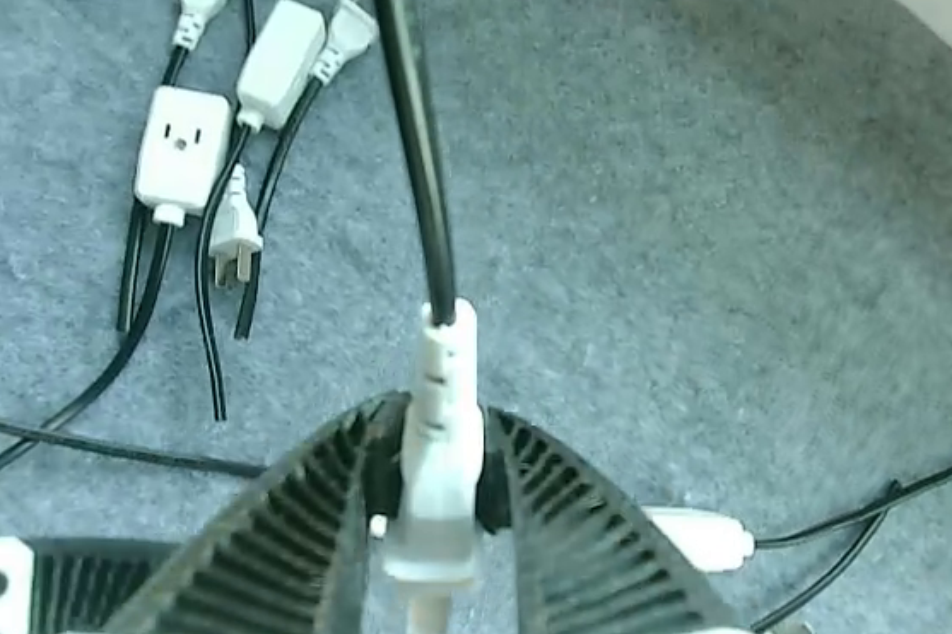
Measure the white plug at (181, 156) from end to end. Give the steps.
Physical span ≈ 5.7 cm
Endpoints: (166, 223), (196, 92)
Apparent span = √((196 - 166)² + (223 - 92)²) = 134 px
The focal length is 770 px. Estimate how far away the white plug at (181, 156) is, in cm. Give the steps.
Distance = focal length × physical span / apparent span = 770 × 5.7 / 134 = 32.8 cm
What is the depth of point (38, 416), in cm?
30.3
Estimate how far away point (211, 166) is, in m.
0.316
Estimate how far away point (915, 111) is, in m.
0.402
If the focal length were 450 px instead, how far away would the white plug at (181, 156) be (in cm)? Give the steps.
Distance = focal length × physical span / apparent span = 450 × 5.7 / 134 = 19.1 cm
